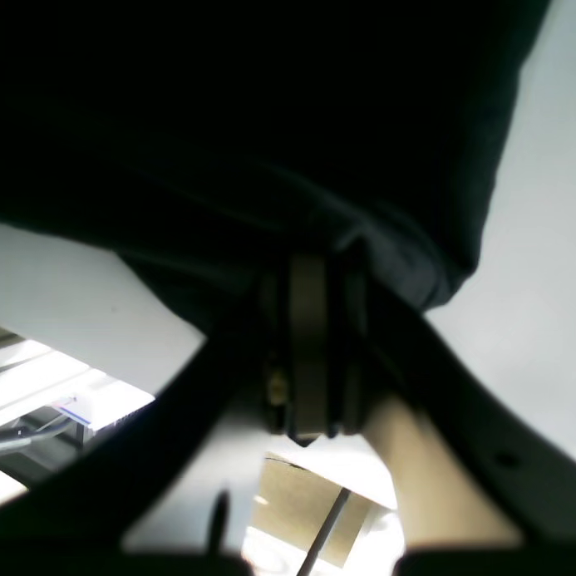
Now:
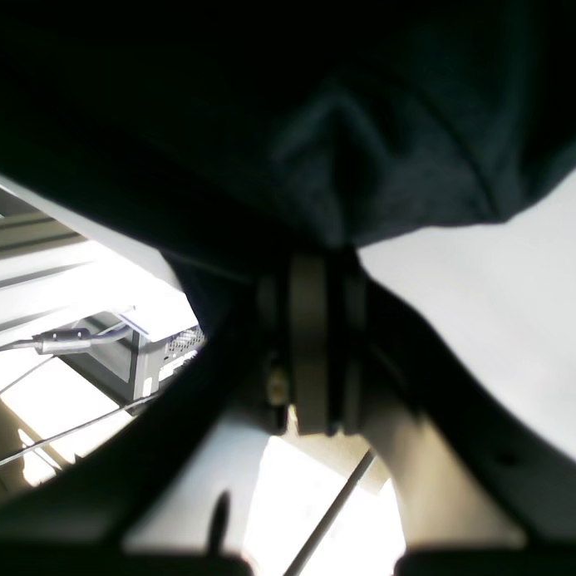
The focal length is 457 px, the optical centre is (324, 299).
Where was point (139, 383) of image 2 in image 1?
hidden
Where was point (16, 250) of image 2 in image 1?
out of view
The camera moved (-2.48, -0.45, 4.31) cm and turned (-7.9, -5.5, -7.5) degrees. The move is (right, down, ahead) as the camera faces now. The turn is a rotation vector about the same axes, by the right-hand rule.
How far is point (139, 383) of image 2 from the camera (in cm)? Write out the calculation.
Match in image 1: hidden, so can't triangulate
Estimated depth ≈ 76.1 cm
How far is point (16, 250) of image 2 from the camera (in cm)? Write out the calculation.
Match in image 1: out of view, so can't triangulate
Estimated depth ≈ 27.3 cm
